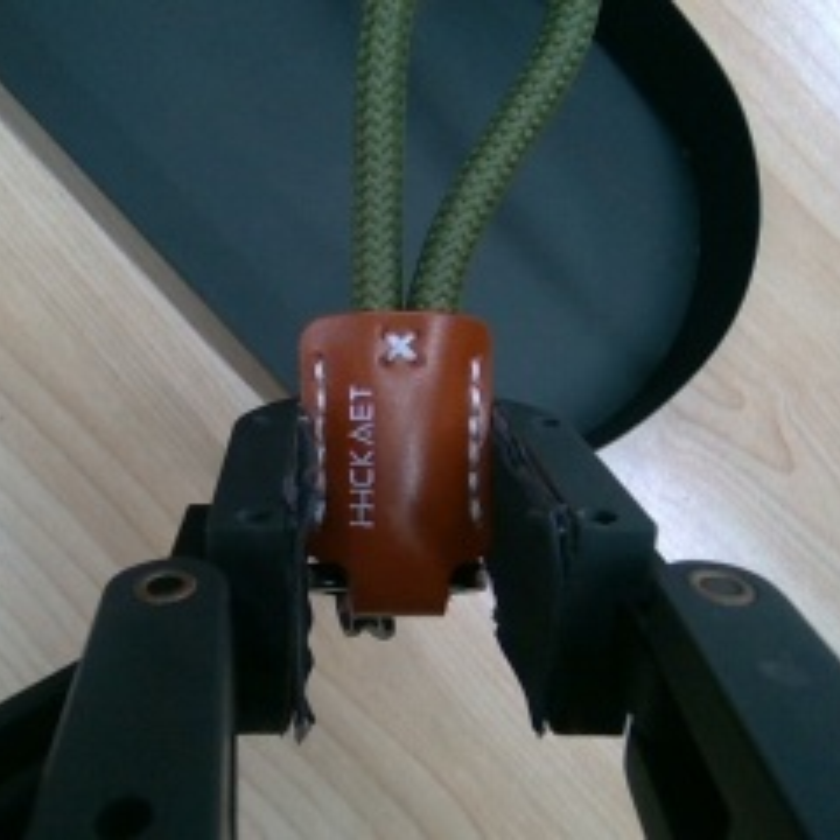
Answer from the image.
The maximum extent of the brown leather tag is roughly 0.037 m.
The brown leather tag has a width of 0.021 m.
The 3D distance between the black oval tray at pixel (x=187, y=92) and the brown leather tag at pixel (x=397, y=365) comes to 0.179 m.
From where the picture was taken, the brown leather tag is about 0.093 m away.
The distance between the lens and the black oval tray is 0.235 m.
